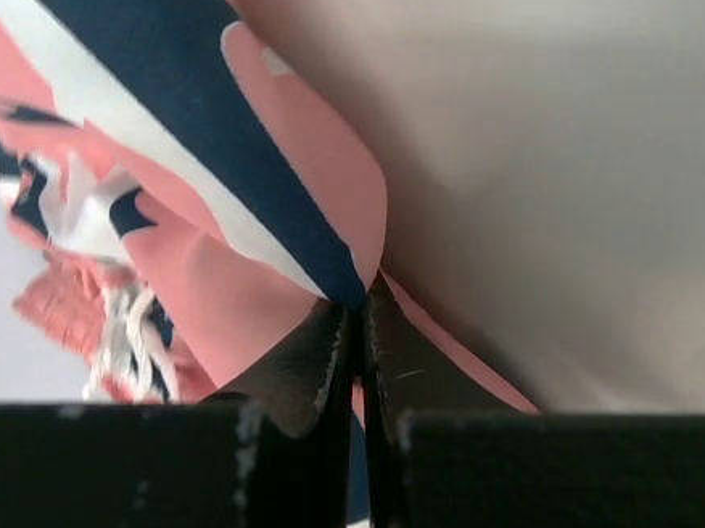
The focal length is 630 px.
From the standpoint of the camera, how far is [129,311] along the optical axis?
225mm

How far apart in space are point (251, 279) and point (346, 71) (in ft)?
0.223

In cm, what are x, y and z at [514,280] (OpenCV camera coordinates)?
(4.5, 0.5, 17.3)

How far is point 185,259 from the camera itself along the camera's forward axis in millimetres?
172

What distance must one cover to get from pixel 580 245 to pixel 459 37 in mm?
59

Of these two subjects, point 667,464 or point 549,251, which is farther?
point 549,251

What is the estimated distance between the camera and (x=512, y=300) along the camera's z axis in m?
0.176

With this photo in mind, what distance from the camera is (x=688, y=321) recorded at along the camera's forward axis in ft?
0.465

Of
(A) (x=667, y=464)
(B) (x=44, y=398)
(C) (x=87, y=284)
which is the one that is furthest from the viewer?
(B) (x=44, y=398)

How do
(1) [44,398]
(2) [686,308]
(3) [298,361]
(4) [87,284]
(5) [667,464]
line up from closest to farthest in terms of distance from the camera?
(5) [667,464] → (3) [298,361] → (2) [686,308] → (4) [87,284] → (1) [44,398]

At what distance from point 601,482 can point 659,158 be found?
11.6 centimetres

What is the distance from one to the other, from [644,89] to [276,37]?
11.7 cm

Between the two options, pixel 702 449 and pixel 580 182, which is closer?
pixel 702 449

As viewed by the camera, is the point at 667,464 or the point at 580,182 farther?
the point at 580,182

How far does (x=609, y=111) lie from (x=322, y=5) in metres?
0.088

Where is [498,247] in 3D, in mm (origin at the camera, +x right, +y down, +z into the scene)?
(40, -4, 172)

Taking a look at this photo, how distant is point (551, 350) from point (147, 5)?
0.136 meters

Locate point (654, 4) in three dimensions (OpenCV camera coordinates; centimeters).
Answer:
(5.8, -5.0, 11.8)

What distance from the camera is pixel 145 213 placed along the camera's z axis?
7.14 inches

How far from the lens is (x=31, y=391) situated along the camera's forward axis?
449mm

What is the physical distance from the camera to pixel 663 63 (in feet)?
0.400

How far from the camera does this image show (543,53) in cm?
13.9

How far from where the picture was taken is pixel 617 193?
141 mm
